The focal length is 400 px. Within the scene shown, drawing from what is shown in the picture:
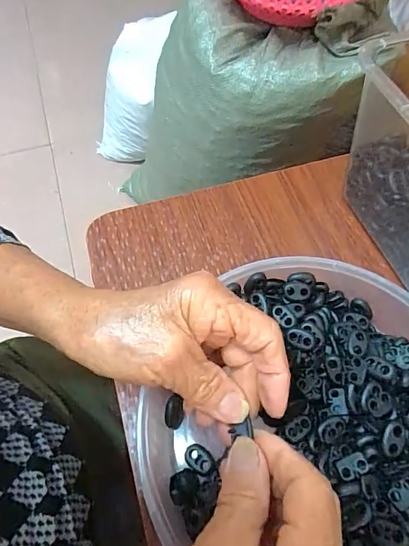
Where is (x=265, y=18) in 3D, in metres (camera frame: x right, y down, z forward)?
(0.089, -0.373, 0.560)

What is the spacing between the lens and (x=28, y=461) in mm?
298

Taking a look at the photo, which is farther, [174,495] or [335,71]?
[335,71]

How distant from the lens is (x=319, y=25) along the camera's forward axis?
536mm

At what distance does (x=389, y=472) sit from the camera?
245 millimetres

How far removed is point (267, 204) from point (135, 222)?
12.8 centimetres

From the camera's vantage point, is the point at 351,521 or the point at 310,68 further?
the point at 310,68

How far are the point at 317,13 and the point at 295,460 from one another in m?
0.570

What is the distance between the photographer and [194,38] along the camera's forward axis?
1.839 feet

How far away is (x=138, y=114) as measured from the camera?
91.1 centimetres

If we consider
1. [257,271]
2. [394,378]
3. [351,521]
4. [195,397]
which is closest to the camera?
[195,397]

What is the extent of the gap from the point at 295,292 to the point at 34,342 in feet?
1.022

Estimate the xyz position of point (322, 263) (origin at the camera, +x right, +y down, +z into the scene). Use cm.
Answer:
(9.2, -0.9, 31.3)

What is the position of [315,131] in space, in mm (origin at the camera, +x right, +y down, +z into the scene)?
(170, -218, 598)

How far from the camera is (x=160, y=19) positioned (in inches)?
38.77

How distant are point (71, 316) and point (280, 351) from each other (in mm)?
109

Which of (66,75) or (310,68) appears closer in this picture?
(310,68)

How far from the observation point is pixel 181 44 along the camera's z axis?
0.605 m

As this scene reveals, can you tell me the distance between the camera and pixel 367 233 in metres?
0.377

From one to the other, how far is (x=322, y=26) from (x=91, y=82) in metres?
1.660

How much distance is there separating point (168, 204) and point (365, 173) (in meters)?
0.183

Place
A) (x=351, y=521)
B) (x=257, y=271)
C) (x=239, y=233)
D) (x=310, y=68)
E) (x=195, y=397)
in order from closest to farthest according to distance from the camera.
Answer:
1. (x=195, y=397)
2. (x=351, y=521)
3. (x=257, y=271)
4. (x=239, y=233)
5. (x=310, y=68)

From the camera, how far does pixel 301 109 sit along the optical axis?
1.829ft
